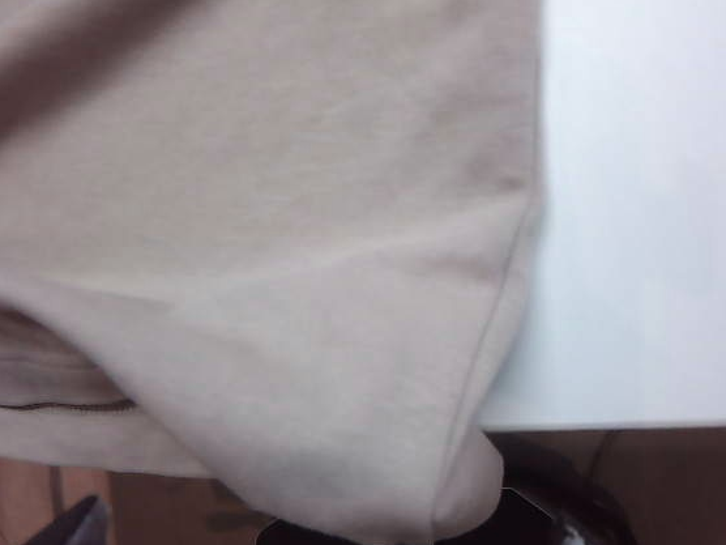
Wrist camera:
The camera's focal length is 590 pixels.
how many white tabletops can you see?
just one
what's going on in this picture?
a piece of beige cloth, maybe a garment, is draped over the edge of a white table, with some dark objects and a brownish floor below.
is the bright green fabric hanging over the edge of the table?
it's hanging over, but it's beige, not green
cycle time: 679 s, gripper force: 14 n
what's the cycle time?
679 s
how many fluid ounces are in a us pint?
there are 16 fluid ounces in a us pint.
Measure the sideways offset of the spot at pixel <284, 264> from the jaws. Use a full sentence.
The TCP must translate sideways to align with the spot at pixel <284, 264>, by 1.9 cm left.
